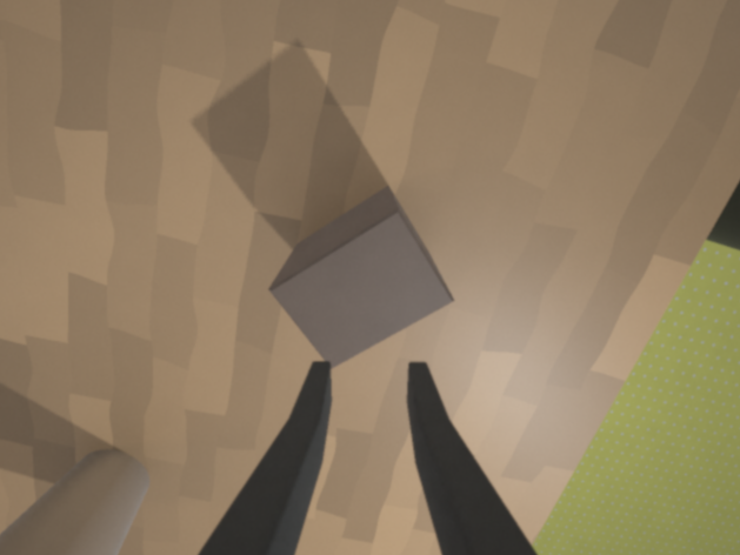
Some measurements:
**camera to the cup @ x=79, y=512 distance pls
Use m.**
Approximately 0.237 m

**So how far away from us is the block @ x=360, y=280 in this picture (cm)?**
Approximately 16.1 cm

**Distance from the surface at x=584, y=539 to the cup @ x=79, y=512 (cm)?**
Approximately 173.7 cm

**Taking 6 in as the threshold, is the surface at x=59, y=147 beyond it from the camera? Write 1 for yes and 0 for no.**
1

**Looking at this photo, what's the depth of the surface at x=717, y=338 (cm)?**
Approximately 111.9 cm

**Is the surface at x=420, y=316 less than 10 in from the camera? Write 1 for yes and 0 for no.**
1

